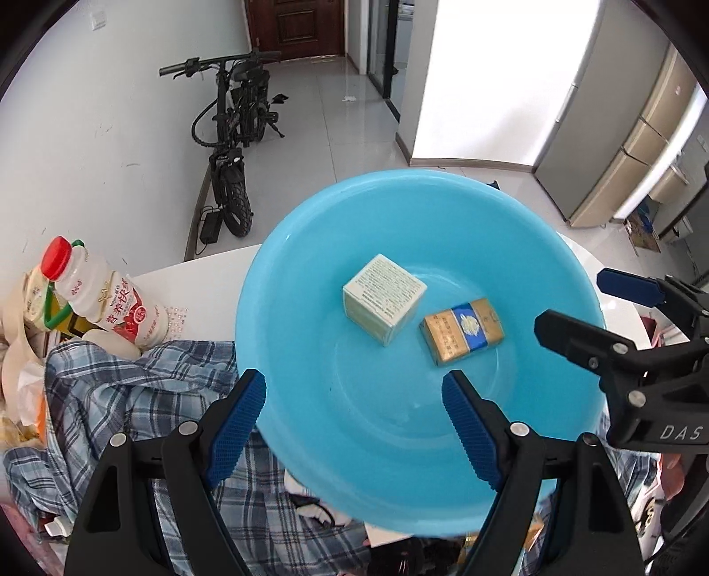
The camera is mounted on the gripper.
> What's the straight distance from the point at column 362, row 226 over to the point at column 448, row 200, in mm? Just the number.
93
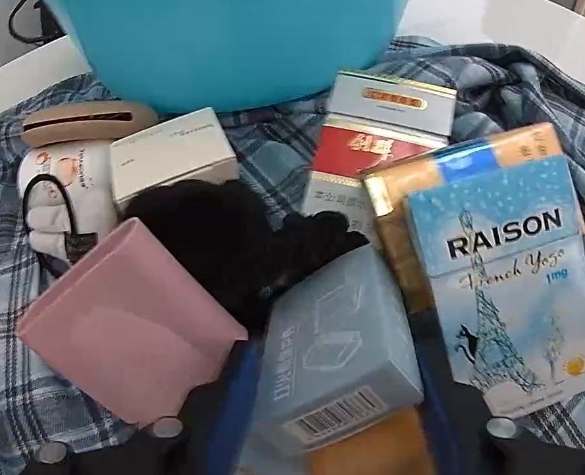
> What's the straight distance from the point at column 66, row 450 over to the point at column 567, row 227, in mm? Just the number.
150
